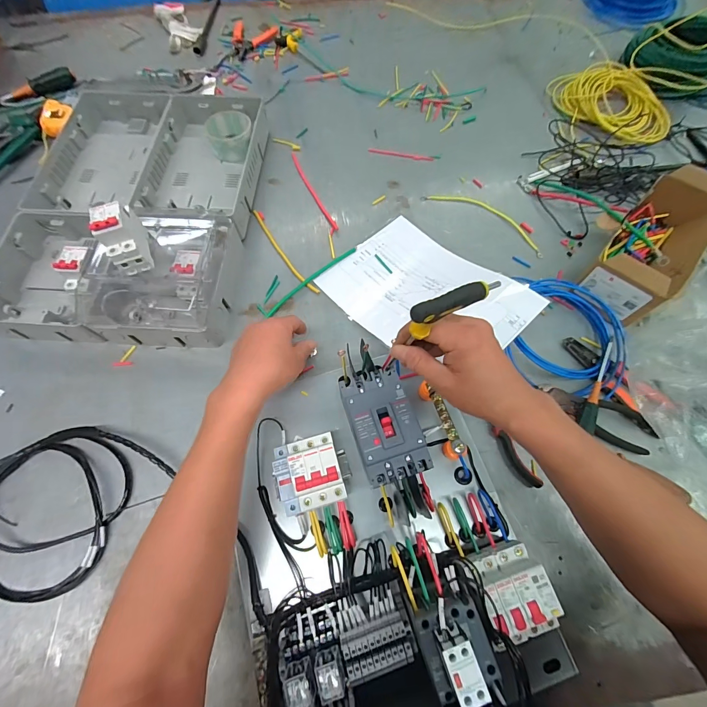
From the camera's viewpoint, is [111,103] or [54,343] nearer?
[54,343]

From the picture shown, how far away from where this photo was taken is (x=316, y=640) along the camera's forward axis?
350mm

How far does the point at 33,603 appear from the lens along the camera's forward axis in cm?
39.3

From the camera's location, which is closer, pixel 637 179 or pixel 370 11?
pixel 637 179

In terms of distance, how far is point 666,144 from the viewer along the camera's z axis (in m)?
0.69

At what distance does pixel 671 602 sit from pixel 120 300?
2.309 ft

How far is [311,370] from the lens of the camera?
49.5 centimetres

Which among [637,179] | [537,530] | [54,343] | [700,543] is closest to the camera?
[700,543]

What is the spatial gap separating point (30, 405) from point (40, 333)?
0.11 meters

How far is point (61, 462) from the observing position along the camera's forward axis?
451 mm

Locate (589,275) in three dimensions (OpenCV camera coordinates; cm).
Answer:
(34.6, -11.4, 49.7)

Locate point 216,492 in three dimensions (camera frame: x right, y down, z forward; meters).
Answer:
(-0.125, 0.127, 0.311)

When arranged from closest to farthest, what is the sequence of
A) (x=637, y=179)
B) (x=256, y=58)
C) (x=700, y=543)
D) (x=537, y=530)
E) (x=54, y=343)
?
(x=700, y=543) → (x=537, y=530) → (x=54, y=343) → (x=637, y=179) → (x=256, y=58)

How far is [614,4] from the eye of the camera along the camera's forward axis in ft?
2.85

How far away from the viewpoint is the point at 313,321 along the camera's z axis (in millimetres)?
531

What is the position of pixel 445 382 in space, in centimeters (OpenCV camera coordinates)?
(8.7, 2.7, 32.1)

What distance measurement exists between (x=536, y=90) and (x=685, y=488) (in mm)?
807

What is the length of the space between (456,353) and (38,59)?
3.978ft

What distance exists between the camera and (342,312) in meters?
0.53

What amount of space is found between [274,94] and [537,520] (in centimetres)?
92.9

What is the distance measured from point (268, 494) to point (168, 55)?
1021 mm

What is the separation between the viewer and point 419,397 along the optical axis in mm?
472
